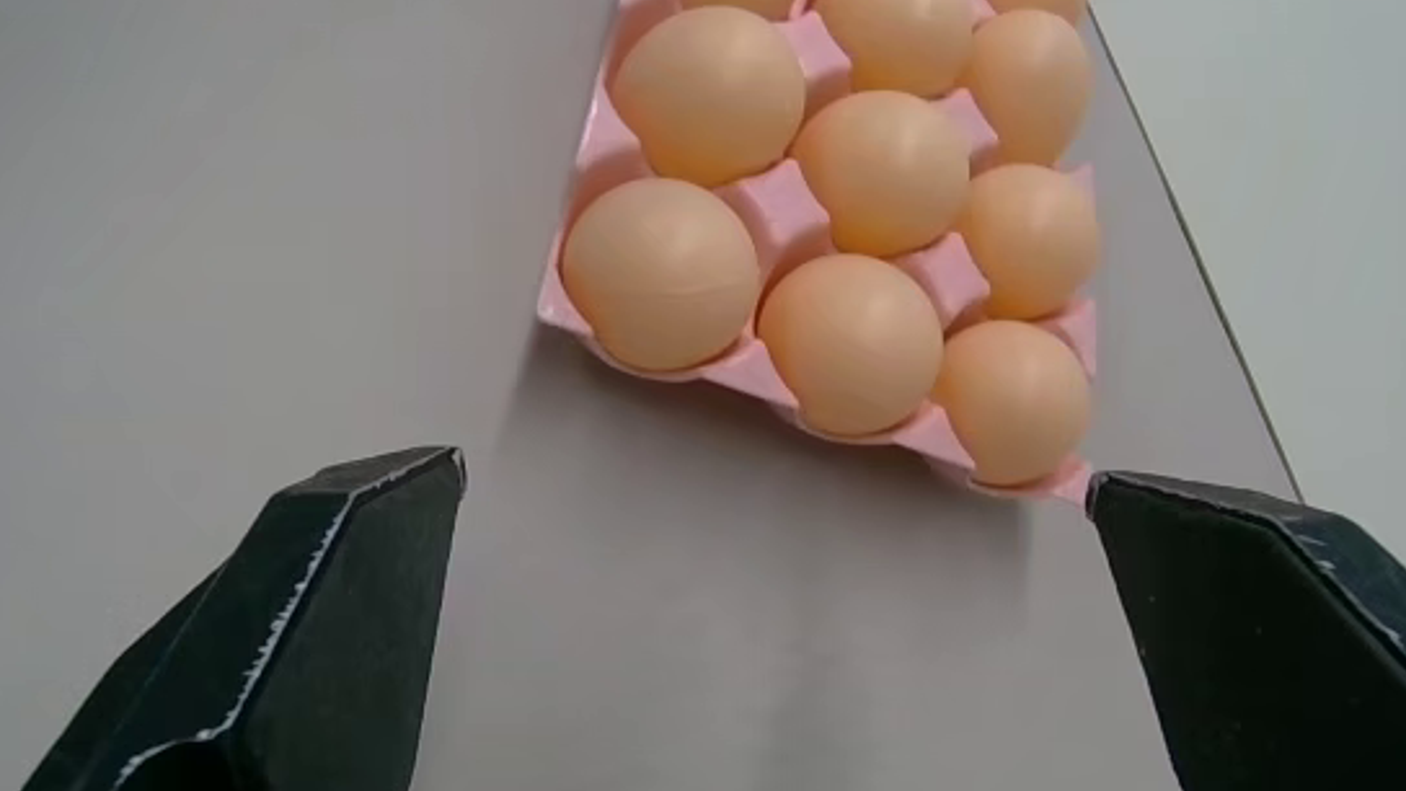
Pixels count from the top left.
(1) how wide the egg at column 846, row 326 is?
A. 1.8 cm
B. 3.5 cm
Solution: B.
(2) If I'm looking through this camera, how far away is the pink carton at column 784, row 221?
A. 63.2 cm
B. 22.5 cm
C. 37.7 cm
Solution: B.
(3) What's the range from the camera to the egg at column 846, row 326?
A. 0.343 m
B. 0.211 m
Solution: B.
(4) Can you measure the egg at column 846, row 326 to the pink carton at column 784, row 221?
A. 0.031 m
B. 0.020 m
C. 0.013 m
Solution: A.
